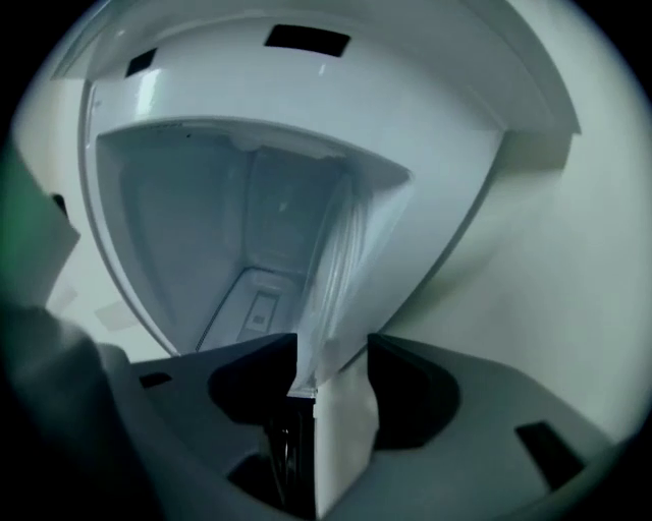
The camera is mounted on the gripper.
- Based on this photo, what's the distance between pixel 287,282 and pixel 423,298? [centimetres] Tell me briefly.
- roughly 33 cm
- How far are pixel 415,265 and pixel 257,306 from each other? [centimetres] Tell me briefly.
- Somewhere around 33 cm.
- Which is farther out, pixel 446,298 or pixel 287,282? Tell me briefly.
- Pixel 287,282.
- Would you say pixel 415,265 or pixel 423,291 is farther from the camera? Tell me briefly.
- I'd go with pixel 423,291.
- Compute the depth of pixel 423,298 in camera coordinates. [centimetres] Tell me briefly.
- I'd say 9 cm.
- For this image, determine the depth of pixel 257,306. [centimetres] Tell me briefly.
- About 31 cm from the camera.
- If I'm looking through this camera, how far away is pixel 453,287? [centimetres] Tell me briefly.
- The camera is 7 cm from pixel 453,287.
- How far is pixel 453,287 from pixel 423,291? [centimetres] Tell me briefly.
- About 2 cm.
